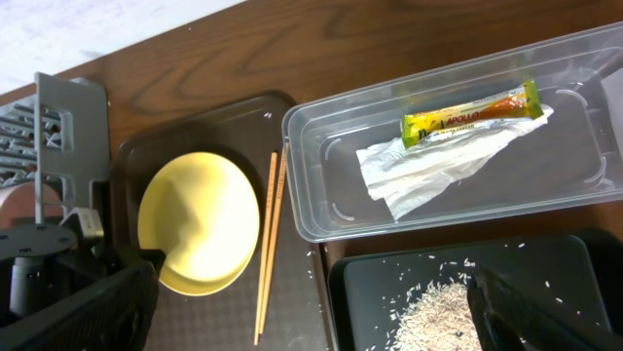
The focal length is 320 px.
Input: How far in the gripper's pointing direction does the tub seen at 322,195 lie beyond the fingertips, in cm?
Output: Looking down the gripper's axis, the fingertips are behind the tub seen at 322,195 by 27.0 cm.
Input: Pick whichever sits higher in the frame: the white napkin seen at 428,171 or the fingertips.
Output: The white napkin seen at 428,171 is higher in the frame.
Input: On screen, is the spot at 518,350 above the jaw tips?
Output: No.
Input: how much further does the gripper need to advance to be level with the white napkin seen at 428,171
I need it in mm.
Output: The forward distance from the fingertips along the gripper's pointing direction to the white napkin seen at 428,171 is 242 mm.
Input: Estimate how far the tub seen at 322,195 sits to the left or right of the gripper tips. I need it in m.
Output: The left/right gap between the gripper fingers and the tub seen at 322,195 measures 0.015 m right.
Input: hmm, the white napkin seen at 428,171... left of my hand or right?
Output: The white napkin seen at 428,171 lies to the gripper's right.
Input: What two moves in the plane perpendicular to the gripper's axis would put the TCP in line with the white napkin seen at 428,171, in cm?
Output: The sideways and vertical offset from the gripper's axis to the white napkin seen at 428,171 is 12.8 cm right and 6.8 cm down.
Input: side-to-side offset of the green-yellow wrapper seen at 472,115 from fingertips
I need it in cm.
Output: Seen from the wrist camera, the green-yellow wrapper seen at 472,115 is offset from the fingertips by 16.8 cm right.
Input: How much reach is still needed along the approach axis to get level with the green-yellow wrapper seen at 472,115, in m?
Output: For the fingertips to be even with the green-yellow wrapper seen at 472,115, the arm must advance 0.250 m.
